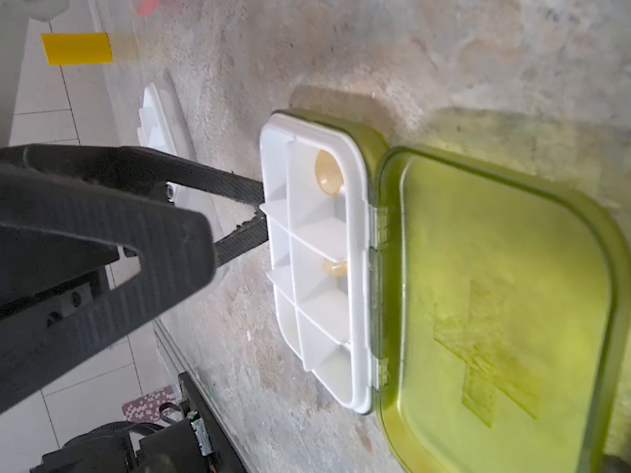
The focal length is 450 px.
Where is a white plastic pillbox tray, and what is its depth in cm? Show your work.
Pixel: (318, 226)
Edge pixels: (313, 123), (319, 379)
Apparent size = √((319 - 313)² + (379 - 123)²) = 256 px
Physical size ≈ 9.4 cm
Distance from the camera = focal length × physical size / apparent size = 450 × 9.4 / 256 = 16.5 cm
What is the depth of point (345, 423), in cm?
20.9
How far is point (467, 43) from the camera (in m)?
0.10
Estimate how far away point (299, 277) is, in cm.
16.9
